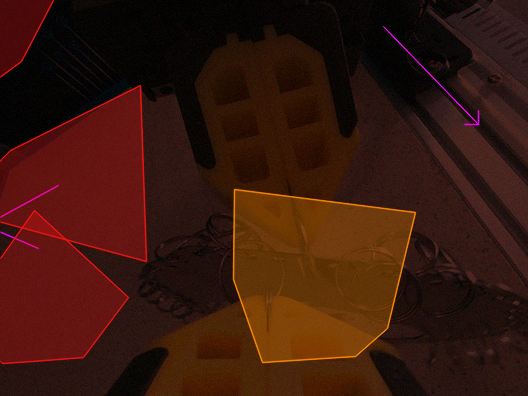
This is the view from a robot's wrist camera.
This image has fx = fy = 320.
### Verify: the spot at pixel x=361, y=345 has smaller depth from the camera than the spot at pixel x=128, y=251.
Yes

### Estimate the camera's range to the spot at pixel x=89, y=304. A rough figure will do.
15 inches

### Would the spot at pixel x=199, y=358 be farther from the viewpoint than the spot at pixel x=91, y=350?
No

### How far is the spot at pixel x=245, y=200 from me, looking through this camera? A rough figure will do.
4 inches

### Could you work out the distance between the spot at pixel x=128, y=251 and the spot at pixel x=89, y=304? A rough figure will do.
3 inches

